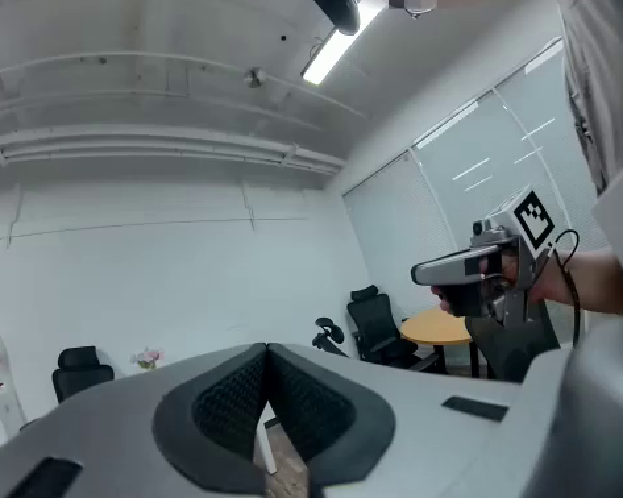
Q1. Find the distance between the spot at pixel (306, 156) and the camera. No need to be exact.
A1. 2.2 m or so.

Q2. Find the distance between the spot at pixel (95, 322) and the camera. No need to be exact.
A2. 0.9 m or so.

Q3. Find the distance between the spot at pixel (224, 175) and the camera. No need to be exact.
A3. 2.0 m or so.

